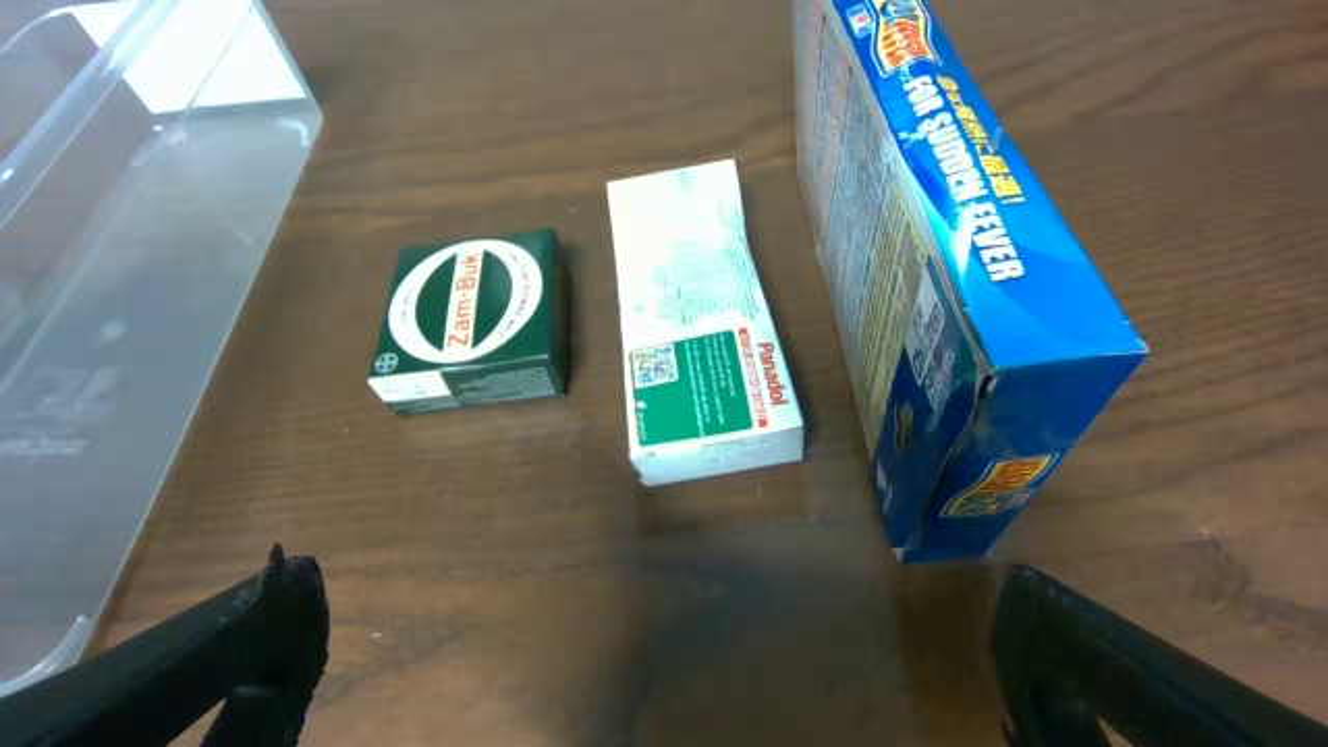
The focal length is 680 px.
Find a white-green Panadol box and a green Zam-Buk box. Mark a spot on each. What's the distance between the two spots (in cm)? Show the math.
White-green Panadol box: pixel (712, 401), depth ≈ 20.1 cm
Green Zam-Buk box: pixel (472, 339), depth ≈ 22.7 cm
Offset across the image ≈ 8.1 cm
Depth offset = 22.7 - 20.1 = 2.6 cm
Straight-line distance = √(offset across the image² + depth offset²) = √(8.1² + 2.6²) = 8.5 cm
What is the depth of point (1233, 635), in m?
0.171
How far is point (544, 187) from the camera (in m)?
0.303
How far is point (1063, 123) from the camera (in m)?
0.285
